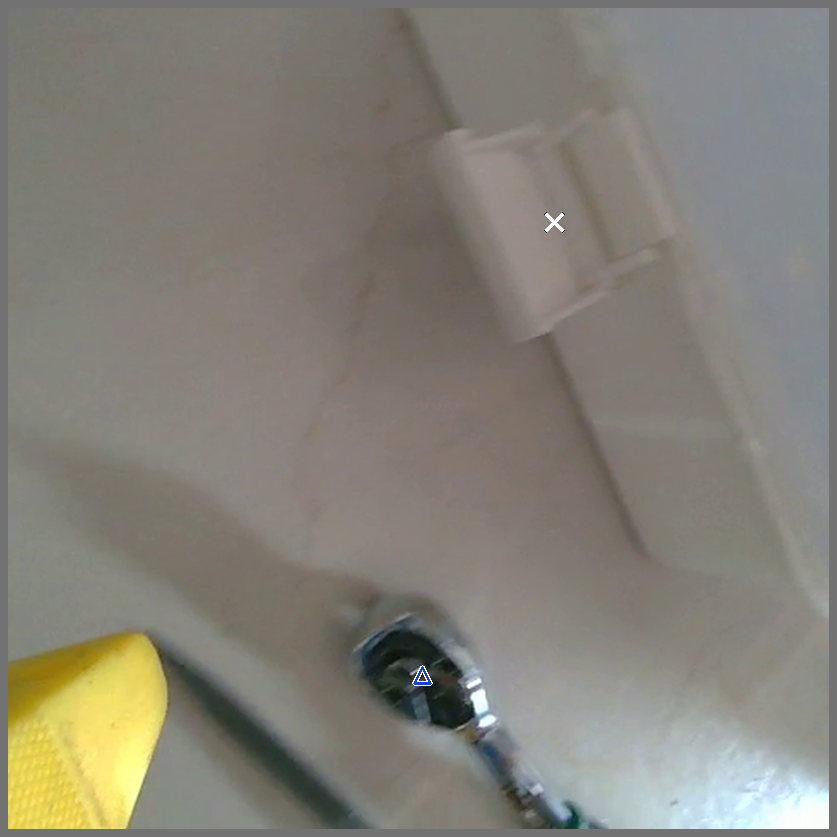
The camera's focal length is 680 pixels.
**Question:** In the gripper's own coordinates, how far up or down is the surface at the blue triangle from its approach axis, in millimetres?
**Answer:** 62 down

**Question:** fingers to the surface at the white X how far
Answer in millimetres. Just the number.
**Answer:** 112

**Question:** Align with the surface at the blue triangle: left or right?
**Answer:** left

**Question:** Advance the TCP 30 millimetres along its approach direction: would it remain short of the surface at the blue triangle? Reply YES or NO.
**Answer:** YES

